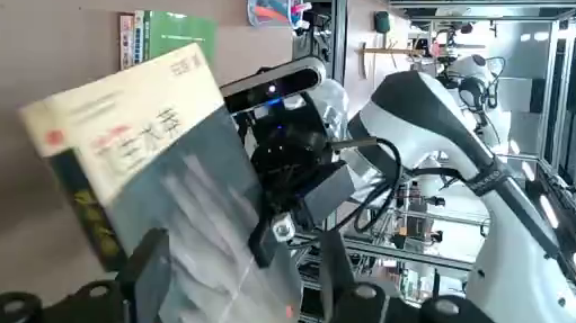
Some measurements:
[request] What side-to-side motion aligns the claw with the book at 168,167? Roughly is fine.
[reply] 0.06 meters to the left.
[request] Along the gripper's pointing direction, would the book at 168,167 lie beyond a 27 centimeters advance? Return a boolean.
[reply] False
